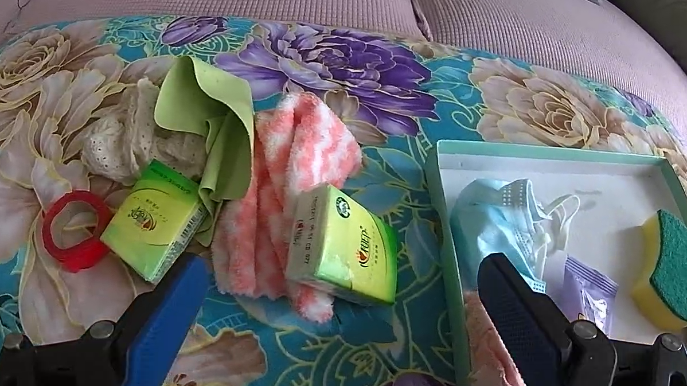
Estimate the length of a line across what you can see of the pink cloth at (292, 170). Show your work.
Actual span ≈ 12.0 cm
Edges: (268, 297), (307, 93)
Span in pixels = √((307 - 268)² + (297 - 93)²) = 208 px
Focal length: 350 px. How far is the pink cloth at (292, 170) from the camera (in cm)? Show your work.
Distance from the camera = focal length · actual span / span in pixels = 350 · 12.0 / 208 = 20.2 cm
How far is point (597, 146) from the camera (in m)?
0.298
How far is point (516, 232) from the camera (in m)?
0.187
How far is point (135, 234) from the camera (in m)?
0.175
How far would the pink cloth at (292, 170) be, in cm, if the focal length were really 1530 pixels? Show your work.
Distance from the camera = focal length · actual span / span in pixels = 1530 · 12.0 / 208 = 88.3 cm
